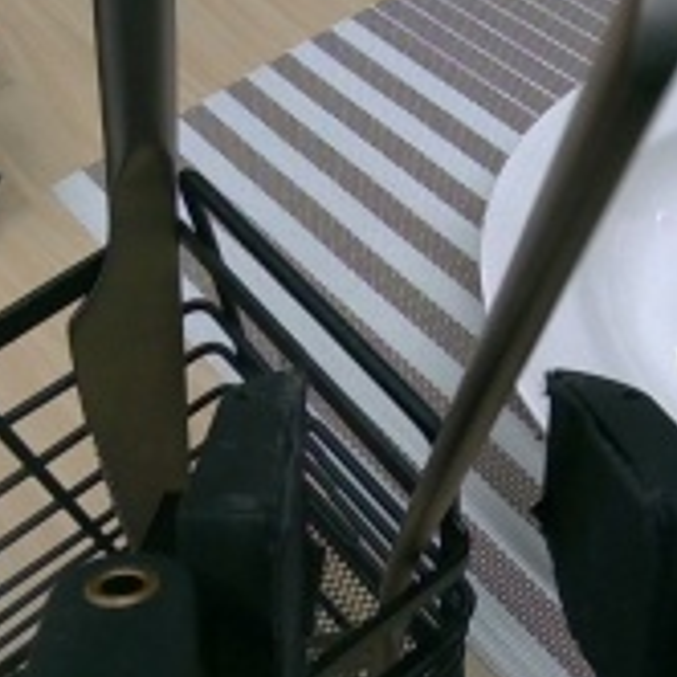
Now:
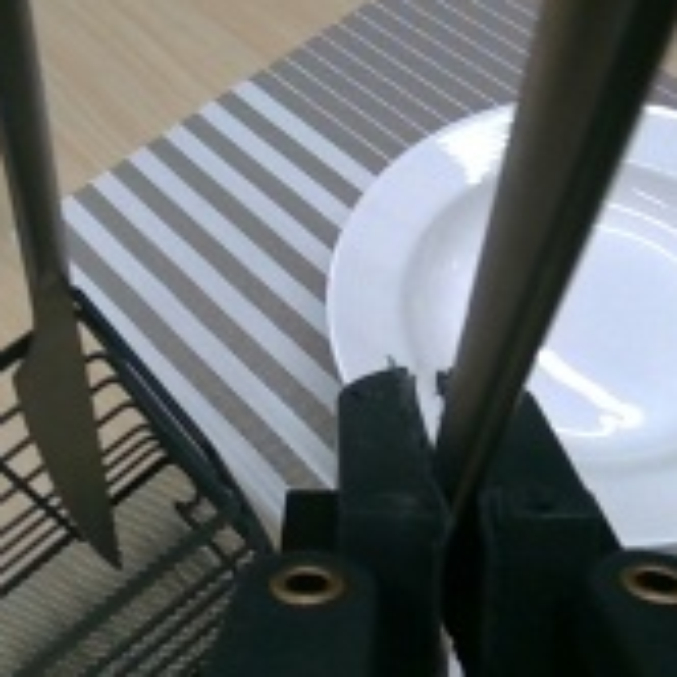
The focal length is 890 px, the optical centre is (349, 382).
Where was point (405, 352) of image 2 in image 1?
[591, 355]
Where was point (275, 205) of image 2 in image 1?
[390, 163]
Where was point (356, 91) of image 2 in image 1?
[488, 34]
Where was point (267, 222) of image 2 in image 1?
[380, 182]
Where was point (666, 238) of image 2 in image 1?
out of view
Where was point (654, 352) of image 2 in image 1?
out of view
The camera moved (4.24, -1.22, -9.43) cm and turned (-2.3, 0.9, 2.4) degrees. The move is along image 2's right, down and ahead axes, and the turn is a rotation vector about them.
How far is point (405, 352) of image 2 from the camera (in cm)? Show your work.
In image 1: (591, 355)
Lens distortion: small
Without the rotation = (591, 355) rotated by (2.3, -0.9, -2.4) degrees = (574, 310)
Shift in x = 574 - 405 = 169 px
Pixels from centre = 574 - 349 = 225 px
Depth = (focal length * move right - pixels from centre * move ahead) / shift = (890 * 4.24 - 225 * (-9.43)) / 169 = (3773.6 - (-2121.75)) / 169 = 5895.35 / 169 = 34.9 cm
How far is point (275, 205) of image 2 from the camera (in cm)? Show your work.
In image 1: (390, 163)
Lens distortion: small
Without the rotation = (390, 163) rotated by (2.3, -0.9, -2.4) degrees = (366, 124)
Shift in x = 366 - 275 = 91 px
Pixels from centre = 366 - 349 = 17 px
Depth = (focal length * move right - pixels from centre * move ahead) / shift = (890 * 4.24 - 17 * (-9.43)) / 91 = (3773.6 - (-160.31)) / 91 = 3933.91 / 91 = 43.2 cm
